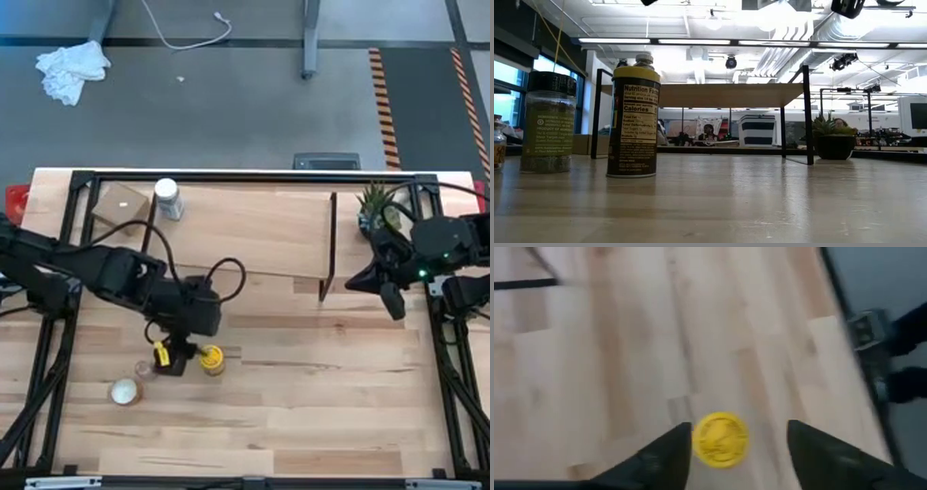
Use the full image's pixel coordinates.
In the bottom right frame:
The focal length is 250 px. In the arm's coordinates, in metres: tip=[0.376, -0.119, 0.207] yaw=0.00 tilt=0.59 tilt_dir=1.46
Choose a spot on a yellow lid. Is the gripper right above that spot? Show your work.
Yellow lid: at (720, 439)
Where the gripper would land: (717, 438)
Gap right in the picture ≈ 0.002 m
Gap up in the picture ≈ -0.001 m
Picture right, in the arm's axes = (cos(yaw), sin(yaw)) = (cos(0.00), sin(0.00)) = (1.000, 0.000)
Picture up, in the arm's axes = (-sin(yaw), cos(yaw)) = (0.000, 1.000)
Move = gap right × picture right + gap up × picture up = 0.002 × (1.000, 0.000) + (-0.001) × (0.000, 1.000) = (0.002, -0.001) m
Goal = tip + move = (0.376, -0.119) + (0.002, -0.001) = (0.378, -0.120) m
Distance to move = √(0.002² + (-0.001)²) = 0.002 m
Lined up (within 0.02 m)? 0.002 < 0.02, so yes
